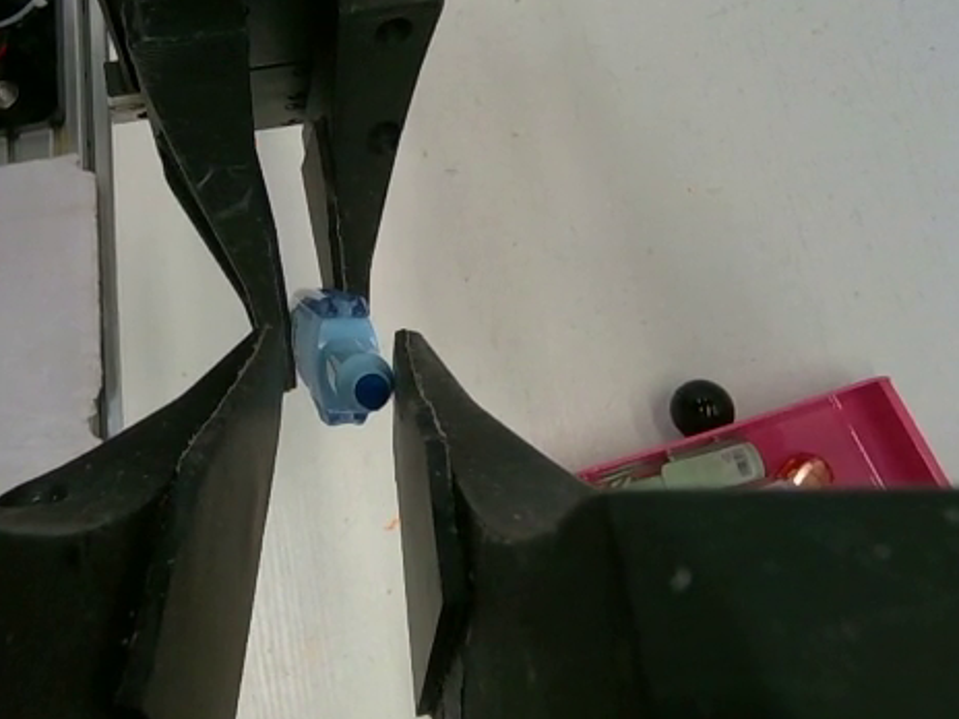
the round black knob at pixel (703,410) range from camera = 0.391 m
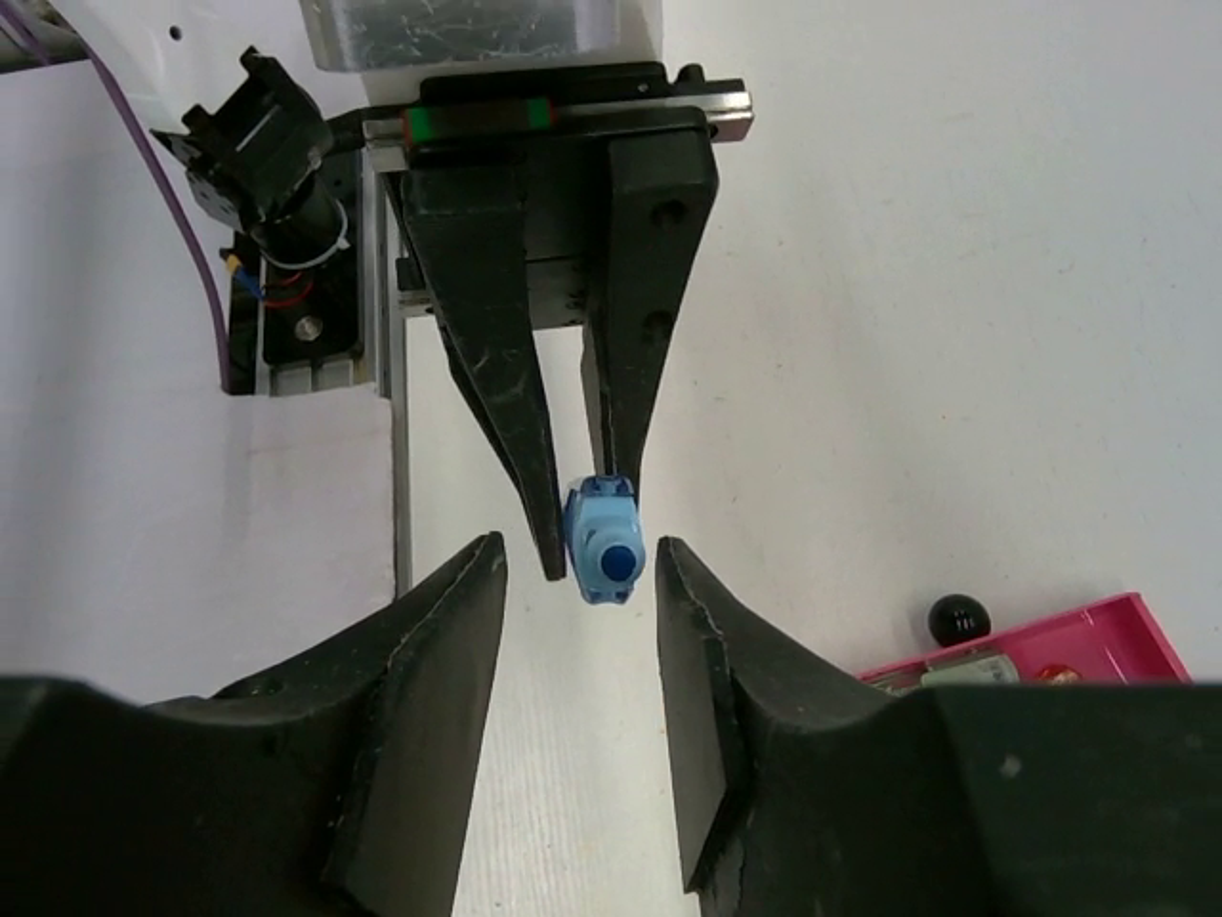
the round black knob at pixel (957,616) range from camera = 0.384 m
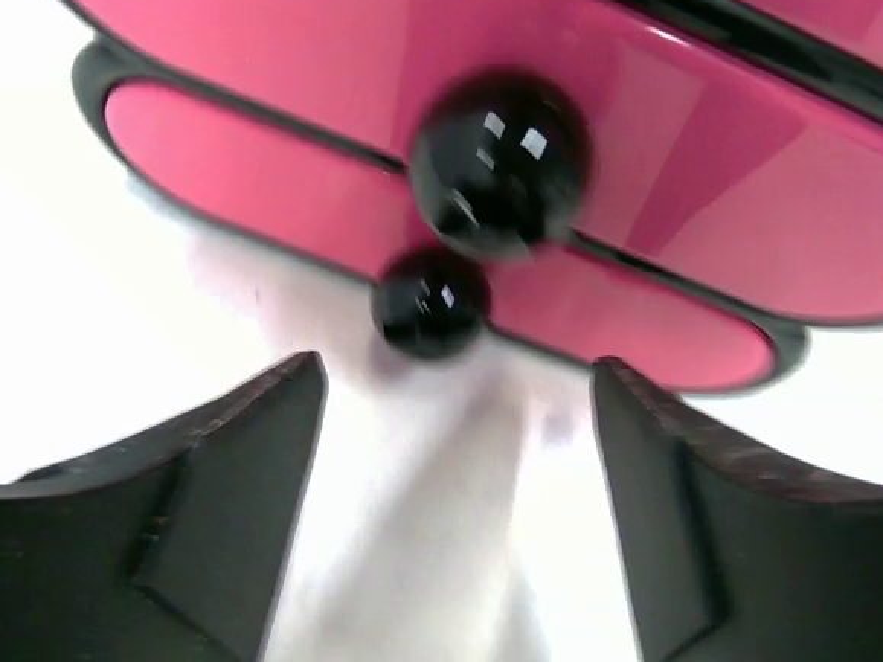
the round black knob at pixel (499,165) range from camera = 0.088 m
